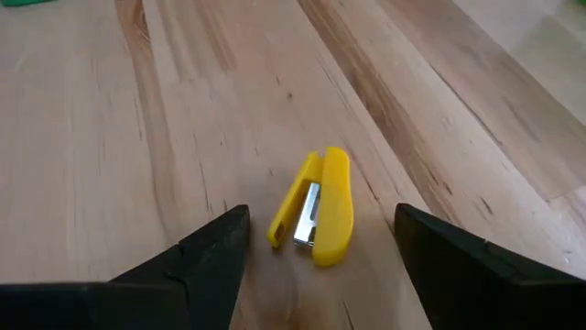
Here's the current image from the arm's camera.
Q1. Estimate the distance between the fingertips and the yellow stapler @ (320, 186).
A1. 1.2 cm away.

